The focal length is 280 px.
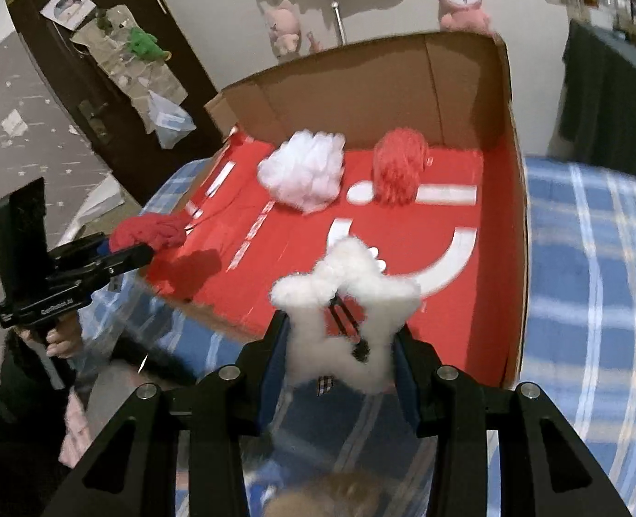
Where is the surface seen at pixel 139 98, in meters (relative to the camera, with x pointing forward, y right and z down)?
(1.029, -0.895, -0.762)

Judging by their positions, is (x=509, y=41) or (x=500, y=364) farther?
(x=509, y=41)

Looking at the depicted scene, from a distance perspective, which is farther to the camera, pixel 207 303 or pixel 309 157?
pixel 207 303

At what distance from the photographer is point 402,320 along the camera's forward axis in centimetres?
10.1

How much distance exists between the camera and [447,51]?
18.9cm

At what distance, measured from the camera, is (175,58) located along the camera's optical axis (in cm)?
115.4

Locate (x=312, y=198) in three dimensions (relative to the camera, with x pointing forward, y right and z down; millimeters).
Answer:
(288, -6, -62)

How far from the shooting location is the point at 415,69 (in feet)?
0.725

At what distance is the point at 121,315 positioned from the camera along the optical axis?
0.364 meters

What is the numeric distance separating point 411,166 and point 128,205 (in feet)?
4.327

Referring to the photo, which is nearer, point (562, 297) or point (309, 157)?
point (562, 297)

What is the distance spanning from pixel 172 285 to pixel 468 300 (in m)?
0.310

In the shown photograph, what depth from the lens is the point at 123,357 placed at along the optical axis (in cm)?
21.0

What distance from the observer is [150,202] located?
568mm

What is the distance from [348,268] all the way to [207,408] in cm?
7.5

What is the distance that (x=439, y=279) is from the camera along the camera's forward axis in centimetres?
20.6

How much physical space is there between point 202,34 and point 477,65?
1619 millimetres
